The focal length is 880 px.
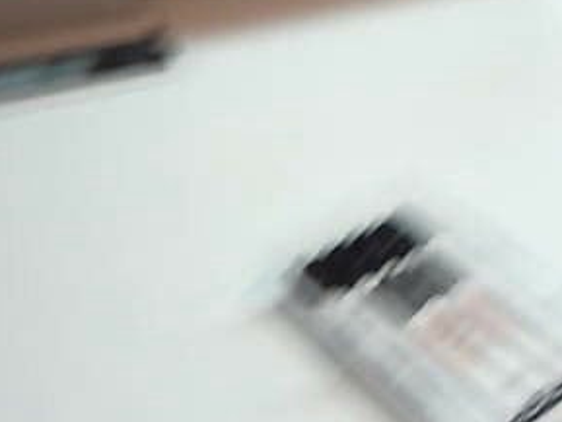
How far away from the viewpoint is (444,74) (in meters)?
0.620

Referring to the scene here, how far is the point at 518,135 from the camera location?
553 mm

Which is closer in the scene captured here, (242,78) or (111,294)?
(111,294)

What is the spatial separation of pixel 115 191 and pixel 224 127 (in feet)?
0.288

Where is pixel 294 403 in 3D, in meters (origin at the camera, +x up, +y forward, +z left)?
(-0.084, 0.399, -0.007)

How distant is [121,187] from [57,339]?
122 mm

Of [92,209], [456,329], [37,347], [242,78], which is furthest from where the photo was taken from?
[242,78]

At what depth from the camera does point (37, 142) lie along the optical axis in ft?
1.936

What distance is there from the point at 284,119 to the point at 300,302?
0.631 feet

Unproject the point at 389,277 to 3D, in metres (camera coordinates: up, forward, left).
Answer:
(-0.032, 0.433, -0.053)

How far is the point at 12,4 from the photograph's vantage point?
0.694m

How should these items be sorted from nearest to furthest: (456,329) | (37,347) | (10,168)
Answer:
1. (456,329)
2. (37,347)
3. (10,168)

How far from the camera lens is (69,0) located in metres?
0.705

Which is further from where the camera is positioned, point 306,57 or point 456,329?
point 306,57

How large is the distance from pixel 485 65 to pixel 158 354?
331 millimetres

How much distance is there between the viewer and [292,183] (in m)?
0.530

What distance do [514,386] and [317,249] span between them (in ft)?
0.414

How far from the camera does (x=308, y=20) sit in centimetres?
70.6

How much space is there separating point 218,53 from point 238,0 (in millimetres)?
95

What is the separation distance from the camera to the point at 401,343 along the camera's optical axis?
399 millimetres

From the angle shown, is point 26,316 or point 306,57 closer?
point 26,316

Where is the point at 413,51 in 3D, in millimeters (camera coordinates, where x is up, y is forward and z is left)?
(120, 650, -99)

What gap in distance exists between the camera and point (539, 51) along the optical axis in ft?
2.088
